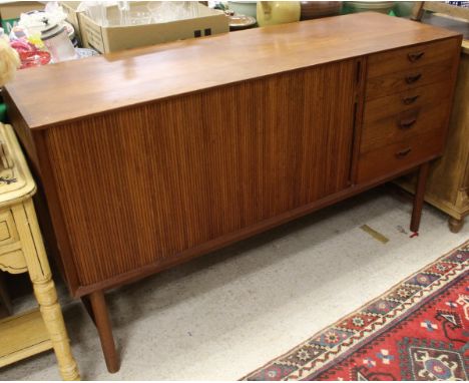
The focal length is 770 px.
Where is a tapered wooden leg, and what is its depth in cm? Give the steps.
Position in the image: (104, 330)
Edges: (95, 292), (114, 371)
Span in pixels = sqrt((114 - 95)**2 + (371 - 292)**2) = 81 px
Physical span ~ 27.6 cm
Depth = focal length * physical span / span in pixels = 770 * 27.6 / 81 = 262.4 cm
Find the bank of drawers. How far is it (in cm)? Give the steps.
Position in the image: (405, 107)
Edges: (376, 178), (434, 42)
Span in pixels = sqrt((434 - 376)**2 + (178 - 42)**2) = 148 px
Physical span ~ 56.8 cm
Depth = focal length * physical span / span in pixels = 770 * 56.8 / 148 = 295.5 cm
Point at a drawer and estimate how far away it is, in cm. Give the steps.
Position in the image: (411, 57)
Edges: (368, 67), (459, 45)
Span in pixels = sqrt((459 - 368)**2 + (67 - 45)**2) = 94 px
Physical span ~ 34.8 cm
Depth = focal length * physical span / span in pixels = 770 * 34.8 / 94 = 285.1 cm
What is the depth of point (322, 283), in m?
3.097
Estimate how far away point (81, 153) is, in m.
2.321
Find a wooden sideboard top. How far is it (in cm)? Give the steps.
Position in the image: (202, 64)
Edges: (14, 100), (451, 32)
Span in pixels = sqrt((451 - 14)**2 + (100 - 32)**2) = 442 px
Physical span ~ 152.6 cm
Depth = focal length * physical span / span in pixels = 770 * 152.6 / 442 = 265.8 cm
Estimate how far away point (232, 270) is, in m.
3.183
